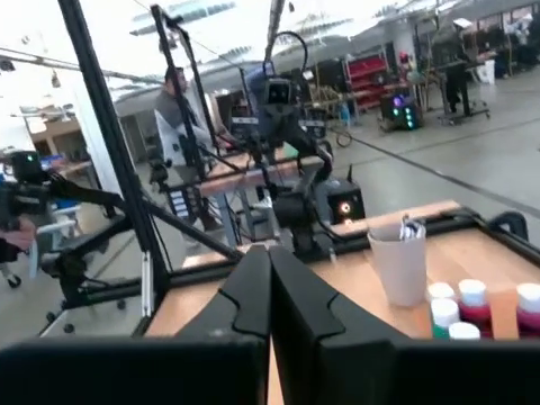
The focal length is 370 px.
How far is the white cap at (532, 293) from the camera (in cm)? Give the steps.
Actual size ≈ 3.0 cm
Edge pixels: (532, 284), (532, 312)
Size in the image = 312 - 284 = 28 px
Depth = focal length · actual size / size in the image = 370 · 3.0 / 28 = 39.6 cm
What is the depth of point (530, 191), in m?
2.854
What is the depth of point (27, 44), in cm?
421.7
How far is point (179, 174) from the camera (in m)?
2.447
